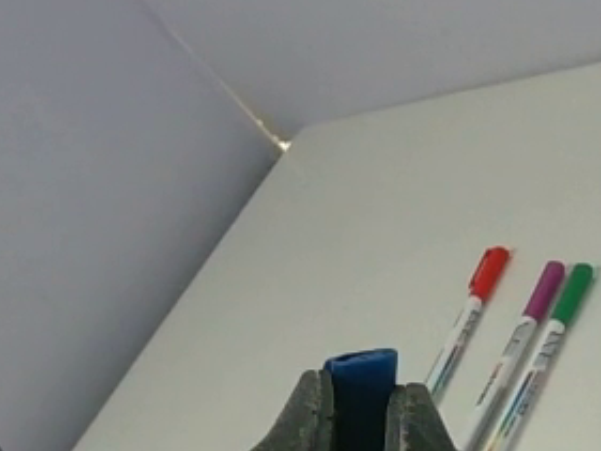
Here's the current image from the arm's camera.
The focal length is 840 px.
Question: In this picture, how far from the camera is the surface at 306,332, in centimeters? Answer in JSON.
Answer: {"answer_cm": 64.5}

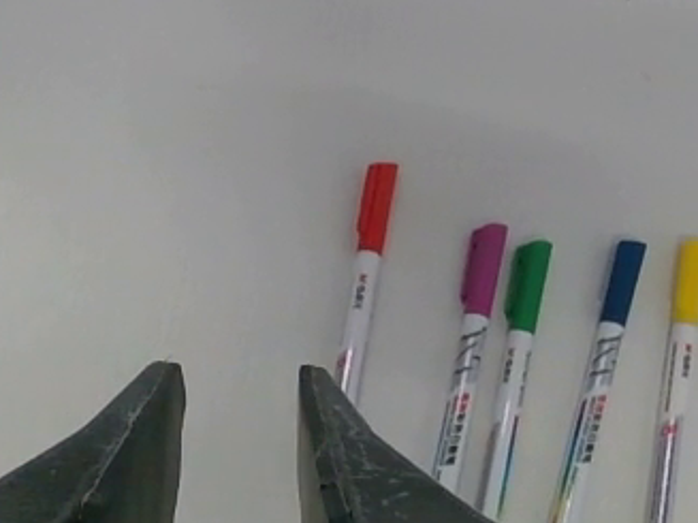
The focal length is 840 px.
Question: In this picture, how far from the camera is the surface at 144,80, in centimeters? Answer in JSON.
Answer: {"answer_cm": 35.7}

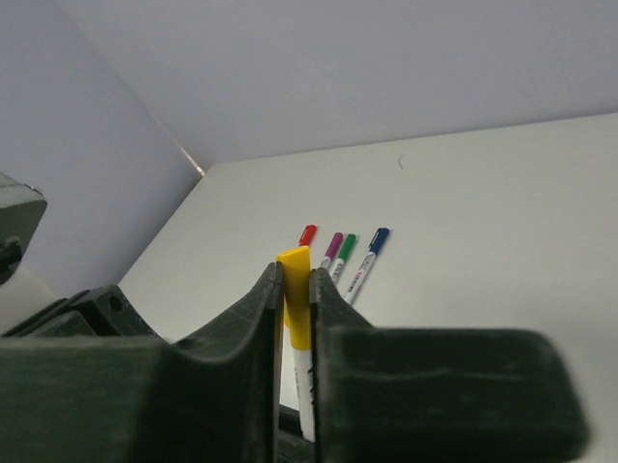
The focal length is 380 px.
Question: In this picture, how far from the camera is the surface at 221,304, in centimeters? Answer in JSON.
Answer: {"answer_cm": 54.9}

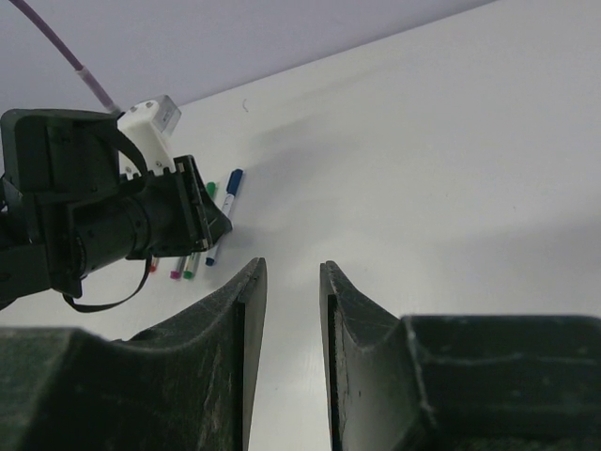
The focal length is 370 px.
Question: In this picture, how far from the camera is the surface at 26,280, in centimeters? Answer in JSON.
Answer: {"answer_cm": 24.2}

